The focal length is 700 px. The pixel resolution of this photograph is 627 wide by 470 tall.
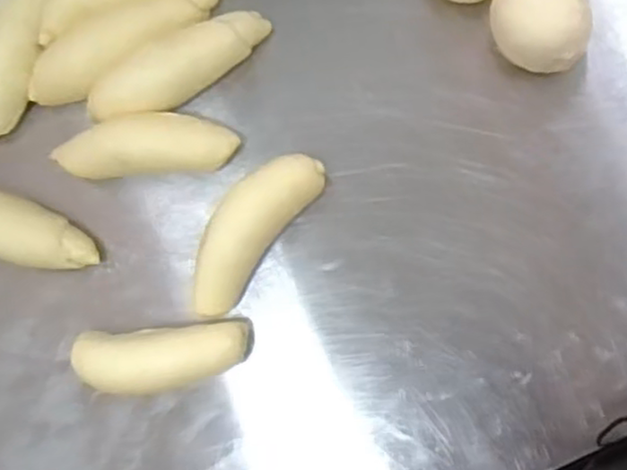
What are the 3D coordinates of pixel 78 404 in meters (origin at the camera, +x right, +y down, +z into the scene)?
(-0.136, 0.101, 0.427)

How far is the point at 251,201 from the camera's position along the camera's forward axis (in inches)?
15.68

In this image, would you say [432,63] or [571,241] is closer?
[571,241]

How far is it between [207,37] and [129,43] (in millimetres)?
58

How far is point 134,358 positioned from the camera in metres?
0.401

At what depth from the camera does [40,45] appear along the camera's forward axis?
457 millimetres

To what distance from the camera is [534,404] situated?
0.377 m

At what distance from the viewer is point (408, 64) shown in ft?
1.452

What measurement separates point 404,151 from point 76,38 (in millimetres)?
212

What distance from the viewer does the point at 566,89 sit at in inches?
15.90

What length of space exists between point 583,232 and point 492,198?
56 millimetres

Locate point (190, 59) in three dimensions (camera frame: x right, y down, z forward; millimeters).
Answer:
(-69, -102, 429)

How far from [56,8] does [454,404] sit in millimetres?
339

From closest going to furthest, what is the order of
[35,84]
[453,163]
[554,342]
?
[554,342], [453,163], [35,84]

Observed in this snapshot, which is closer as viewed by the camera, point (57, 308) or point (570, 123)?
point (570, 123)

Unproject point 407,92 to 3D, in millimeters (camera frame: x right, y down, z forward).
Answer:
(60, -89, 439)

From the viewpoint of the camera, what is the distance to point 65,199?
0.462 m

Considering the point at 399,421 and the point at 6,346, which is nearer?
the point at 399,421

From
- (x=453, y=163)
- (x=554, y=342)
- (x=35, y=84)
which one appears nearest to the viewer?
(x=554, y=342)

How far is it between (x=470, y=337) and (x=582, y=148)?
129 millimetres

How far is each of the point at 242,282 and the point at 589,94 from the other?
0.232m

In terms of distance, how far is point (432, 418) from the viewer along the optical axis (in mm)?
391

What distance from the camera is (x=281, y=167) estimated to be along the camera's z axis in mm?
399
